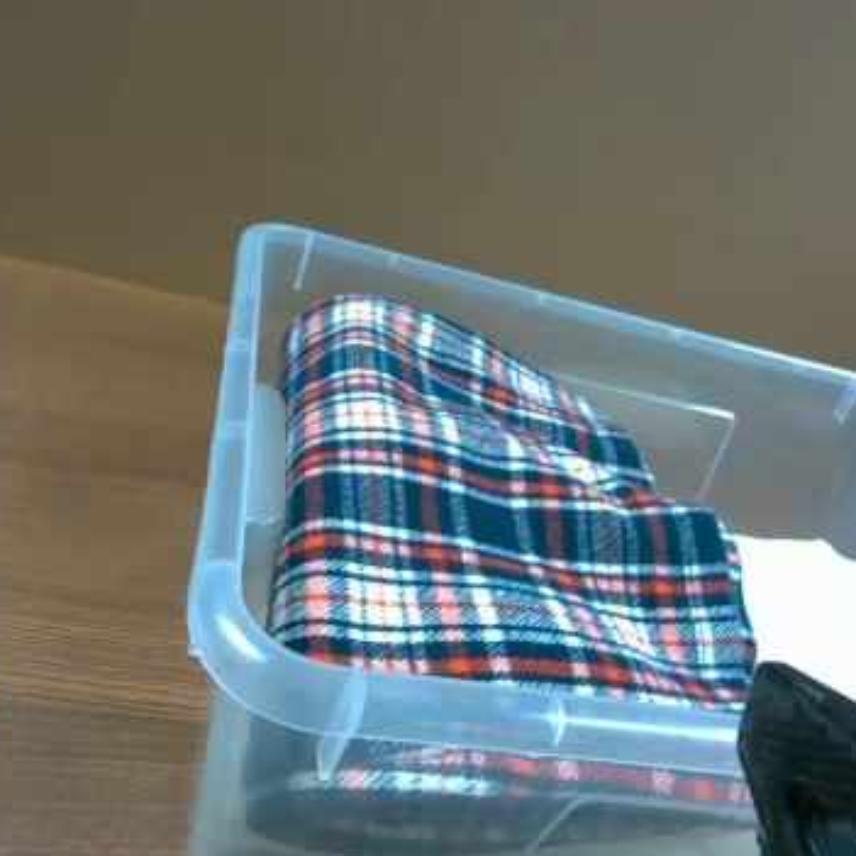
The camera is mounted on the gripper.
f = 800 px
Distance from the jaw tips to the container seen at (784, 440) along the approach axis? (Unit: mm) 335 millimeters
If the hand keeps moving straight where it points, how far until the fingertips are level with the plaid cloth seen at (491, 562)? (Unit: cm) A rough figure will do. 13 centimeters
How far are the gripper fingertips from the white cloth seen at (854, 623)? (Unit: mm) 339 millimeters
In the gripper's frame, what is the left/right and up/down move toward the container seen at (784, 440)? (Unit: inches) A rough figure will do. right by 9 inches and down by 5 inches
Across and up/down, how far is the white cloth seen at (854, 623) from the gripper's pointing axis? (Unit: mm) right by 216 millimeters and down by 162 millimeters
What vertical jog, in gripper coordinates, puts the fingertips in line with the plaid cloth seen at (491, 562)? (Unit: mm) down by 75 millimeters
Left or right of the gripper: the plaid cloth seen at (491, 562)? right
